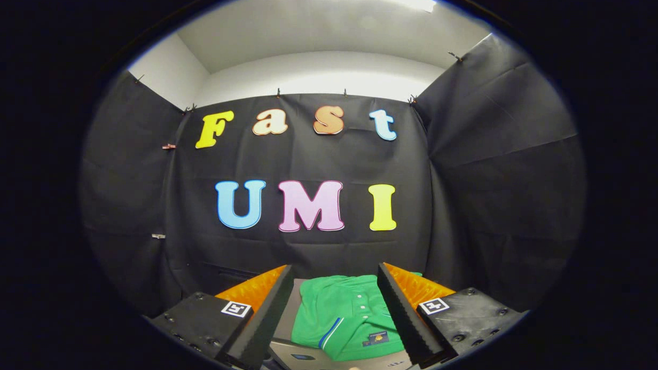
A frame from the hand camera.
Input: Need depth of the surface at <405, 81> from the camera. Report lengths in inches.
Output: 62.8 in.
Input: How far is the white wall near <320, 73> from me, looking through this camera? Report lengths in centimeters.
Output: Depth: 157.7 cm.
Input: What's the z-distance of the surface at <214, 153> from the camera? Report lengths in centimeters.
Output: Roughly 97.9 cm from the viewpoint.
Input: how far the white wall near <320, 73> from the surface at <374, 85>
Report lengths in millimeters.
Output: Roughly 618 mm in a straight line.
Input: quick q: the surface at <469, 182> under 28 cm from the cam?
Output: No.
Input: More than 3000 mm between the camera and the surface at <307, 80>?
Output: No.
